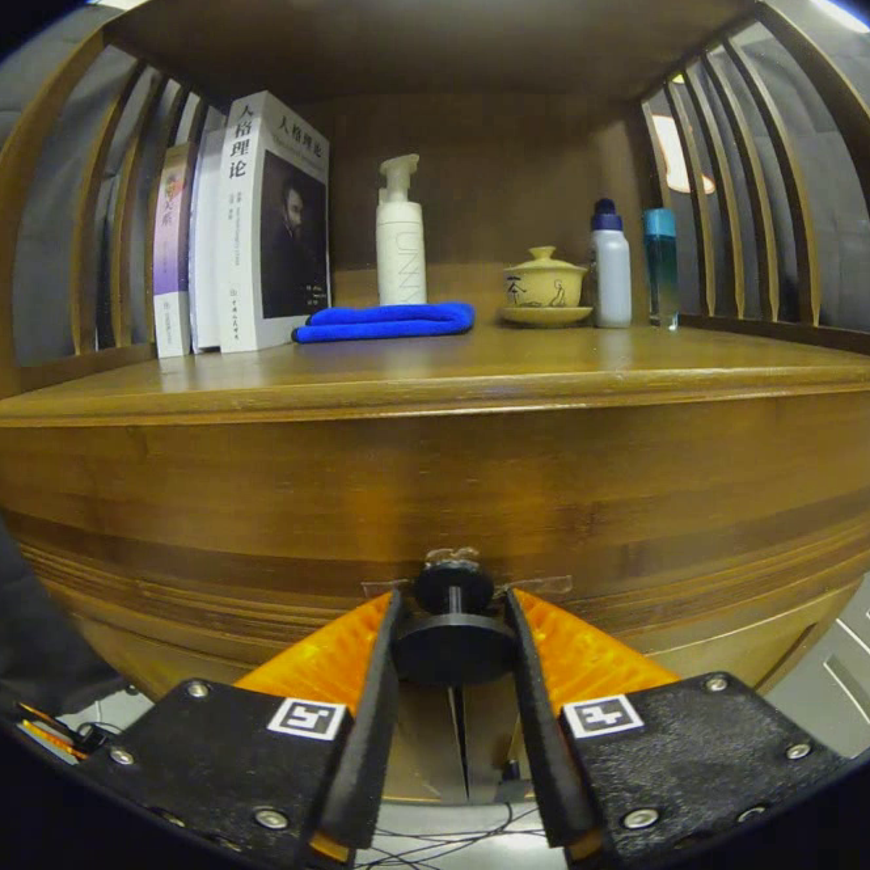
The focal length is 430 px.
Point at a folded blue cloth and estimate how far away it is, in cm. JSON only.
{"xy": [384, 321], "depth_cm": 31.3}
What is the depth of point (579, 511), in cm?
12.8
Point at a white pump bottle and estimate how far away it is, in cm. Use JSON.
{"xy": [401, 235], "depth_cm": 34.1}
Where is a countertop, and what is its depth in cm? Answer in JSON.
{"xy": [452, 380], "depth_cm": 13.0}
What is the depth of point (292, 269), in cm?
33.7
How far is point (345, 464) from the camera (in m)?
0.125
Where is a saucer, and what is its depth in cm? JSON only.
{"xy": [548, 319], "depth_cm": 34.5}
